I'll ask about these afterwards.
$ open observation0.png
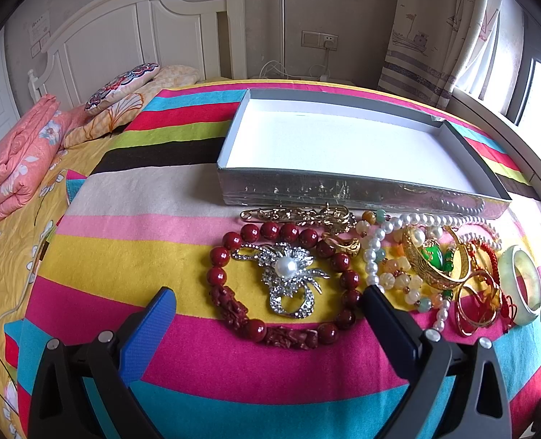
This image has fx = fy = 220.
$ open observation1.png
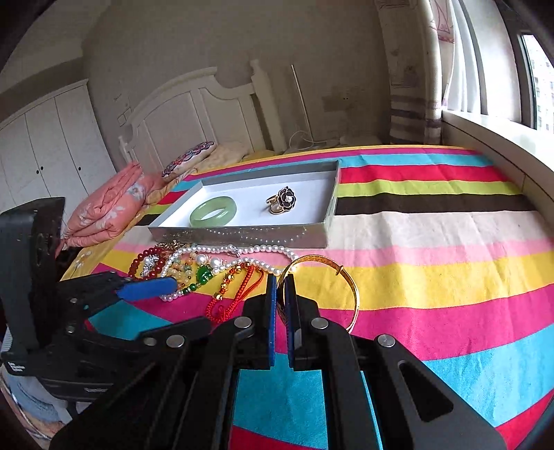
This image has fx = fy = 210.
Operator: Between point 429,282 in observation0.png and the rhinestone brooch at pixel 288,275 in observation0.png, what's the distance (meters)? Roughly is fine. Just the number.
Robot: 0.09
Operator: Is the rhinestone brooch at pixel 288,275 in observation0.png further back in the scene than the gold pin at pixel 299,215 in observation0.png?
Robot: No.
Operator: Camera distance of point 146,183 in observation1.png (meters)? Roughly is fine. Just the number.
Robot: 1.19
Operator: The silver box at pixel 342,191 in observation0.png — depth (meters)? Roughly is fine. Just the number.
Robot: 0.14
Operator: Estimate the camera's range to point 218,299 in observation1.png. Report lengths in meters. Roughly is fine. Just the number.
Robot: 0.19
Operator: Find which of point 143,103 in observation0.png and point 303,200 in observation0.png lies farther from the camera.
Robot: point 143,103 in observation0.png
